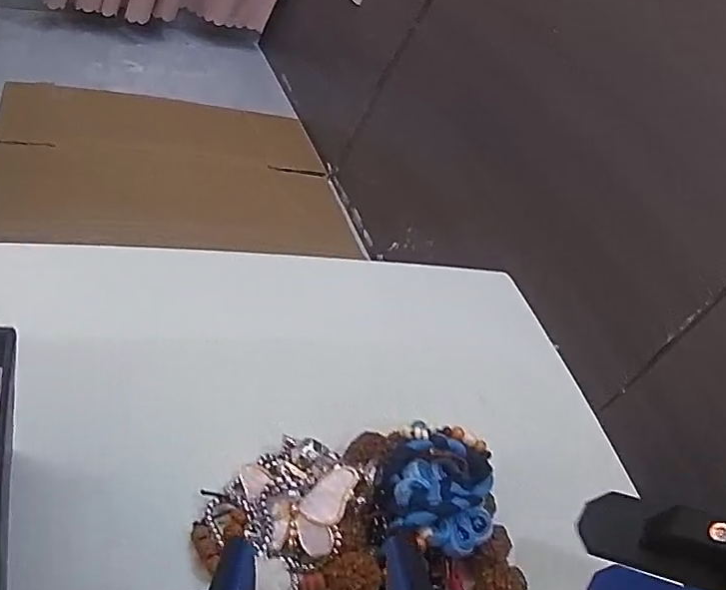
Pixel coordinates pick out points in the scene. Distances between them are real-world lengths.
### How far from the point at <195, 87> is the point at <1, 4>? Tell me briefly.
2.1 ft

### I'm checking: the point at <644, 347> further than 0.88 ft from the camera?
Yes.

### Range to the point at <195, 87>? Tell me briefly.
Looks like 4.5 ft.

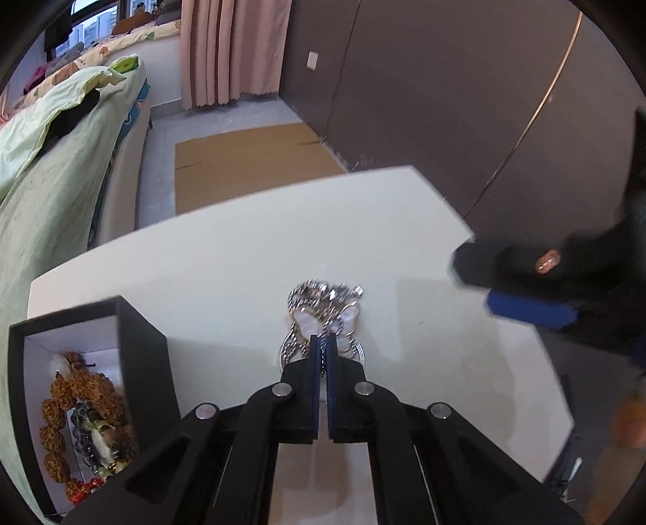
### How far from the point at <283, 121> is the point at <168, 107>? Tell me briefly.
2.5 ft

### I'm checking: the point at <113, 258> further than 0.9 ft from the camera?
No.

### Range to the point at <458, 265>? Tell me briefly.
Looks like 0.3 ft.

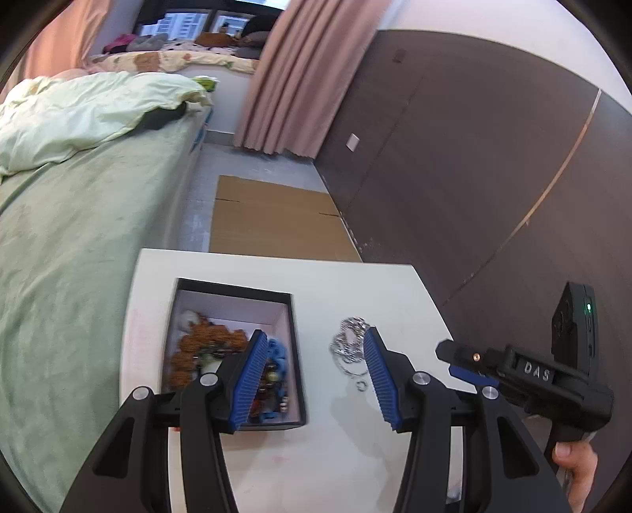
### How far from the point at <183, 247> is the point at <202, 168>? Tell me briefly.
2.1 ft

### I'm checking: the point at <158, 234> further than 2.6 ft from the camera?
No.

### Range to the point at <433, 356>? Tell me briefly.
Looks like 1.0 ft.

